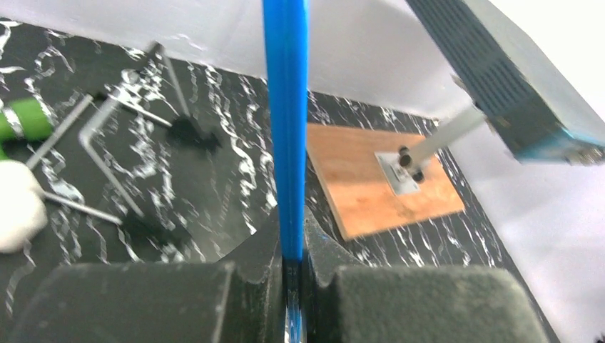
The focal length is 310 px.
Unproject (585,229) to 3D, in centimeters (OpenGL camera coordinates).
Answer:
(69.0, -13.2, -72.8)

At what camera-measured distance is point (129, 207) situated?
0.337 m

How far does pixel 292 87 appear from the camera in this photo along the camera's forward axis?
0.150 ft

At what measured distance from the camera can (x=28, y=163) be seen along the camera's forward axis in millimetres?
303

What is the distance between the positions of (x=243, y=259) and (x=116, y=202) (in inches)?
12.20

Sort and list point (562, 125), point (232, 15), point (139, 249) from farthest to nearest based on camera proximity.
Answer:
point (232, 15) → point (139, 249) → point (562, 125)

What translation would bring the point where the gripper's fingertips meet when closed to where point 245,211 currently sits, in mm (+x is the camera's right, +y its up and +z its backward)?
(-67, -33, -269)

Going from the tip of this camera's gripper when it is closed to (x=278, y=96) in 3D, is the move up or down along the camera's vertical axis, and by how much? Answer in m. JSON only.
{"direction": "up", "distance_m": 0.029}

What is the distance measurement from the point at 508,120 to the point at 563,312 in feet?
2.477

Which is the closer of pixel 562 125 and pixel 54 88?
pixel 562 125

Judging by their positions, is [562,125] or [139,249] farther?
[139,249]

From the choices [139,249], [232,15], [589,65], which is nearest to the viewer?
[139,249]

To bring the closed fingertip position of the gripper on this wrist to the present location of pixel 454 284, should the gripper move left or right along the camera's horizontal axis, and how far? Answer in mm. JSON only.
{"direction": "right", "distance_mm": 19}

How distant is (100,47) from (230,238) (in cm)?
31.9

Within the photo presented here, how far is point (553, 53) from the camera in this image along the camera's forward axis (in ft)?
2.564

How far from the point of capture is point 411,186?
2.178 feet

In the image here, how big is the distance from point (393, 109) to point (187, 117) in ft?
1.950

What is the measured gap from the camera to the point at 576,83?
2.431ft

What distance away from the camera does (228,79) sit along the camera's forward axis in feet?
1.755

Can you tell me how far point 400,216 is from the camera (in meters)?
0.592

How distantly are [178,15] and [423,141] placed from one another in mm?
451

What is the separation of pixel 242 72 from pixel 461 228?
0.605 metres

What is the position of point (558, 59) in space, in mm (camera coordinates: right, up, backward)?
(661, 289, -768)

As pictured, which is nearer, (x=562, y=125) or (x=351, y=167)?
(x=562, y=125)

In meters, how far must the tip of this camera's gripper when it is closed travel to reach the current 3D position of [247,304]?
0.103

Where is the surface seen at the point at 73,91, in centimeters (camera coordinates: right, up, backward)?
(-27.1, 10.1, -36.9)

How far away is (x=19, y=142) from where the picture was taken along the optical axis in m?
0.307
